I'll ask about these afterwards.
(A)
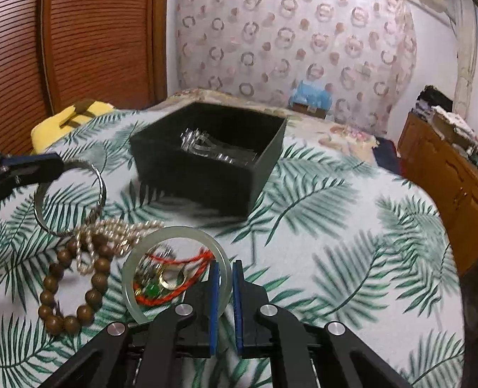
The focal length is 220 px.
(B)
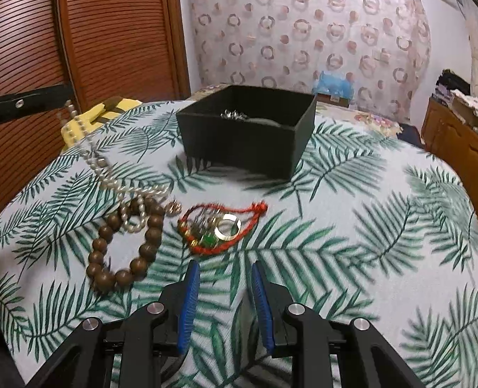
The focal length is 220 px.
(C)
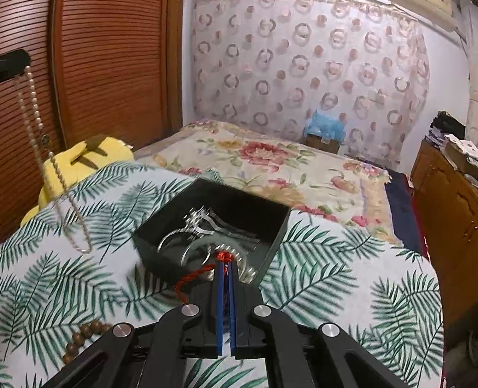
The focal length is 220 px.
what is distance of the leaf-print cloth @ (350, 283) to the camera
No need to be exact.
0.2 meters
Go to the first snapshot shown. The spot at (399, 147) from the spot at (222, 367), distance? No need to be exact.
2.3 meters
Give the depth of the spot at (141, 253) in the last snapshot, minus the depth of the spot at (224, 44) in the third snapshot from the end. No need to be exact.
-1.5 meters
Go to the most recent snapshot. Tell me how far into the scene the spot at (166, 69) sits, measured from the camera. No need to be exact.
1.1 meters
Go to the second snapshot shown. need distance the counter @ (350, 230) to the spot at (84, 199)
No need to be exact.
0.3 meters
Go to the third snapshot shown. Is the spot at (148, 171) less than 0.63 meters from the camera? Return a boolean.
true
